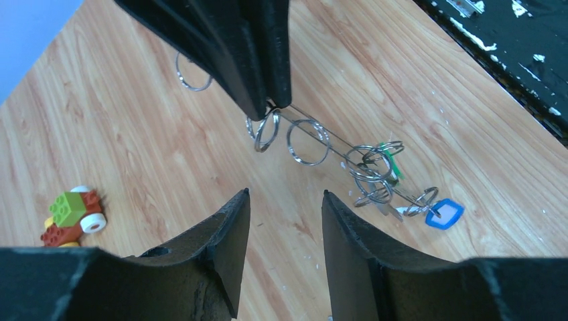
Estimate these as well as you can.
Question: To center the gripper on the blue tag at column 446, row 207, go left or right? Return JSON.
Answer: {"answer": "right"}

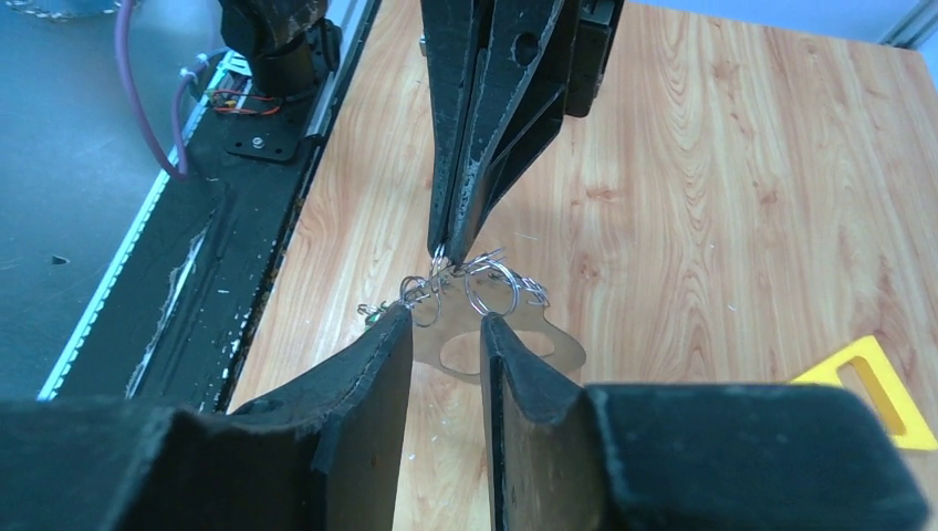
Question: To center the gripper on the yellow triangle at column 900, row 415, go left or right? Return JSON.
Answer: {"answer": "right"}

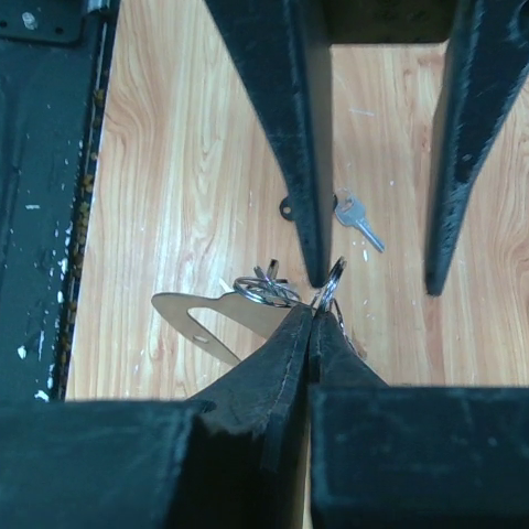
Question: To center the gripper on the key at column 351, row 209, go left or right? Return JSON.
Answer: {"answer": "right"}

